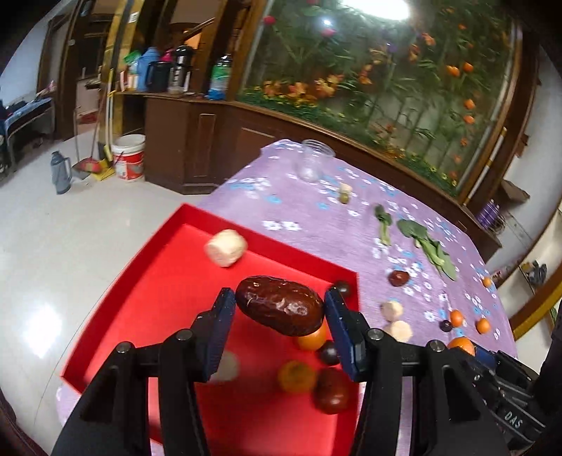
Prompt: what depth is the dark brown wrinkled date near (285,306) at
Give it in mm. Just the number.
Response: 109

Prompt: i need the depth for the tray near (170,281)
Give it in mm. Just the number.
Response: 199

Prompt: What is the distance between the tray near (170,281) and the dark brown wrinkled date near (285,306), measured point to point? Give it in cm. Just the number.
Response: 14.6

